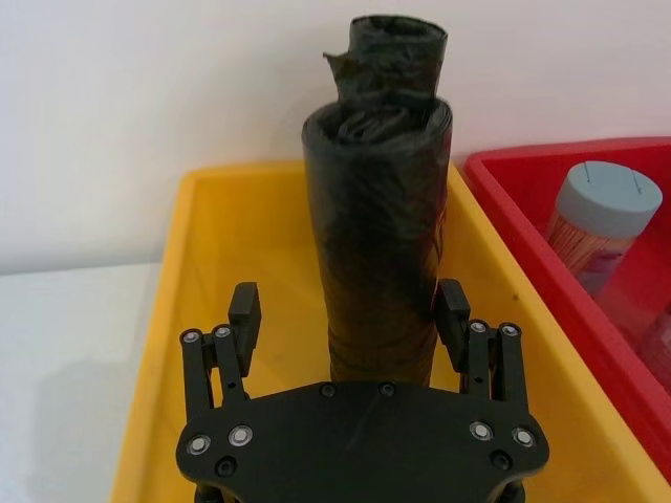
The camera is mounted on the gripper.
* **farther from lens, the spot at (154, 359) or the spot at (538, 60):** spot at (538, 60)
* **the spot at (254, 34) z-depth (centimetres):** 23.1
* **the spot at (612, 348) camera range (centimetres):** 17.6
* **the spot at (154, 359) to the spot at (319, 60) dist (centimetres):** 18.8
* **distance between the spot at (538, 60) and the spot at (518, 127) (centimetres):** 4.6
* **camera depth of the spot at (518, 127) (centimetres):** 29.3
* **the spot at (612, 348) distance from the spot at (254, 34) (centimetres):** 23.9
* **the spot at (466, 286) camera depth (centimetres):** 25.6
